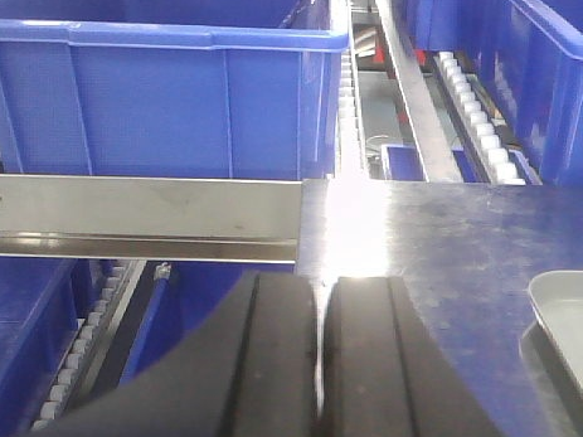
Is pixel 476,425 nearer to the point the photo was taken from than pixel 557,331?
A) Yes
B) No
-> A
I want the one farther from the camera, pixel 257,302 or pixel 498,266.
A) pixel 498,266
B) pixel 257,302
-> A
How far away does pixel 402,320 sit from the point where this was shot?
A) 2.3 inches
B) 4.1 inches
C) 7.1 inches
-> B
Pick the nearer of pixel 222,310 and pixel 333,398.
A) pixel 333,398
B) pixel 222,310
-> A
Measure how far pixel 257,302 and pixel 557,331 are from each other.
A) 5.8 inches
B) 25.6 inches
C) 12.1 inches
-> C
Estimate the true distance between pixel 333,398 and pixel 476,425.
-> 0.7 inches
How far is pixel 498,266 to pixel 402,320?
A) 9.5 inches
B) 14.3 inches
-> B
